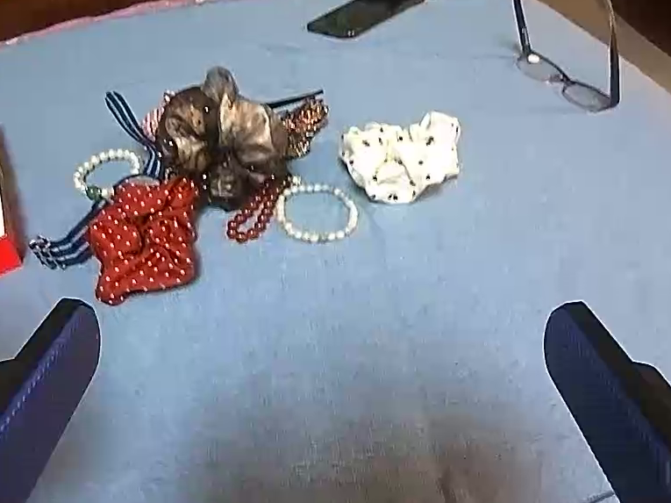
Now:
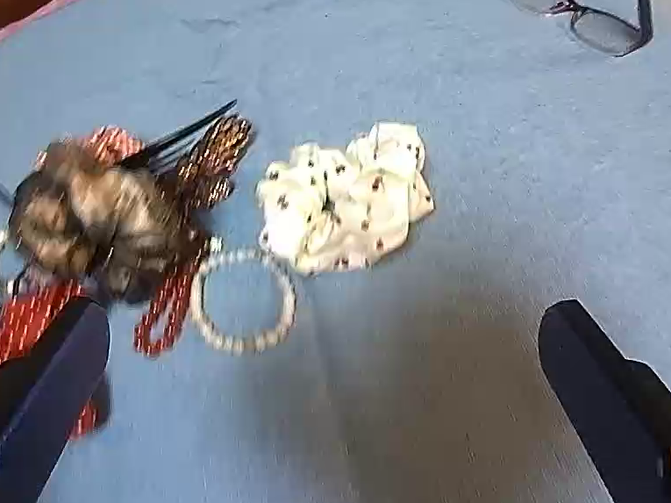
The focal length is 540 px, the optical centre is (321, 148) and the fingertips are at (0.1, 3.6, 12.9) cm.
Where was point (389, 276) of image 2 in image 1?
[427, 206]
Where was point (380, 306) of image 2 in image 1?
[420, 222]
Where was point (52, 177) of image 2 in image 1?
[203, 93]
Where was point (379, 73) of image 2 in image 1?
[421, 99]
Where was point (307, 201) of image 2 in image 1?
[380, 149]
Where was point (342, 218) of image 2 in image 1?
[404, 160]
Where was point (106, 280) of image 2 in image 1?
[210, 186]
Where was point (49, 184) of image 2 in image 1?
[199, 98]
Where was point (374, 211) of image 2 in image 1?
[427, 156]
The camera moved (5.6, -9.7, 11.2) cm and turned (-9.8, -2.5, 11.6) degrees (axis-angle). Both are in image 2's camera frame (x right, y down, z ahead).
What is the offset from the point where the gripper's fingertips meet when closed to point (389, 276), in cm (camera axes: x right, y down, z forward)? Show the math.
Same point in image 1: (427, 206)
Lens distortion: small
Without the rotation = (427, 206) rotated by (9.8, 2.5, -11.6) degrees = (452, 89)
Disparity in y = 89 - 276 = -187 px
Pixels from centre = 89 - 148 = -59 px
Depth = (focal length * move down - pixels from centre * move ahead) / disparity = (540 * (-9.7) - (-59) * 11.2) / (-187) = (-5238 - (-660.8)) / (-187) = -4577.2 / (-187) = 24.5 cm
Right of the camera = (x - centre x) * depth / focal length = (389 - 321) * 24.5 / 540 = 3.1 cm
Down from the camera = (y - centre y) * depth / focal length = (276 - 148) * 24.5 / 540 = 5.8 cm
From the fingertips = (right, down, depth) - fingertips = (3.1, 5.8, 24.5) - (0.1, 3.6, 12.9) = (3.0, 2.2, 11.6) cm
Would the fingertips close on that exact spot? no
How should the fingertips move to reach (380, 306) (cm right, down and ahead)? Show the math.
Same point in image 1: (420, 222)
Lens distortion: small
Without the rotation = (420, 222) rotated by (9.8, 2.5, -11.6) degrees = (447, 106)
Disparity in y = 106 - 306 = -200 px
Pixels from centre = 106 - 148 = -42 px
Depth = (focal length * move down - pixels from centre * move ahead) / disparity = (540 * (-9.7) - (-42) * 11.2) / (-200) = (-5238 - (-470.4)) / (-200) = -4767.6 / (-200) = 23.8 cm
Right of the camera: about 2.7 cm
Down from the camera: about 7.3 cm
From the fingertips = (right, down, depth) - fingertips = (2.7, 7.3, 23.8) - (0.1, 3.6, 12.9) = (2.6, 3.7, 10.9) cm
Would the fingertips close on that exact spot? no
